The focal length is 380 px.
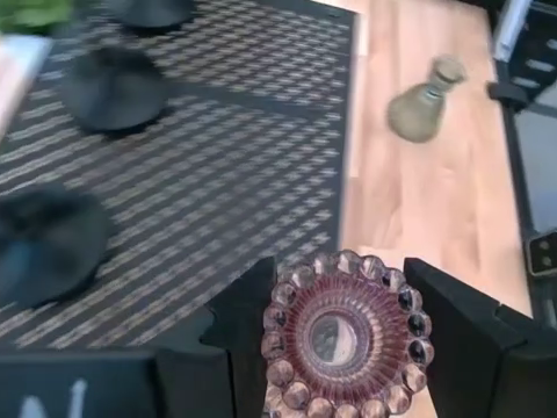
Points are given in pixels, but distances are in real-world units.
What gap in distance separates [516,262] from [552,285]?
0.04m

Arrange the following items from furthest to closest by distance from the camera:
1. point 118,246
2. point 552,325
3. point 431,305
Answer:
point 552,325 → point 118,246 → point 431,305

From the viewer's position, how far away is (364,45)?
506mm

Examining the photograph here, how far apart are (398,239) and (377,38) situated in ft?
0.97

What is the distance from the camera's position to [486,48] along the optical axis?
542mm

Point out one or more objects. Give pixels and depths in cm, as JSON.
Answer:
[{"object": "pink holder", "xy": [339, 334], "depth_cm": 8.5}, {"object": "olive holder", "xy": [425, 103], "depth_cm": 42.3}]

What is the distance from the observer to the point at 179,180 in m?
0.24

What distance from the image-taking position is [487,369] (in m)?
0.06

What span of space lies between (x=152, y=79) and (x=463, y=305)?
0.795 feet

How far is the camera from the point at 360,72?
486 millimetres

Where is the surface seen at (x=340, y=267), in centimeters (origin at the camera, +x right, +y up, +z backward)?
(1.5, -1.4, -8.8)

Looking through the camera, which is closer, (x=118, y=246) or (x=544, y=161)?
(x=118, y=246)

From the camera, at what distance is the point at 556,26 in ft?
1.90

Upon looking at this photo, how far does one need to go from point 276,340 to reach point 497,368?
0.145ft

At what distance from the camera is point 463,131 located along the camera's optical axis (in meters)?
0.47

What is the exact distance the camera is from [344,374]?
0.08m

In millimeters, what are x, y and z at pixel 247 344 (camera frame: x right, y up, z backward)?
(-6, -26, -73)

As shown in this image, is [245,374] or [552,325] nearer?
[245,374]
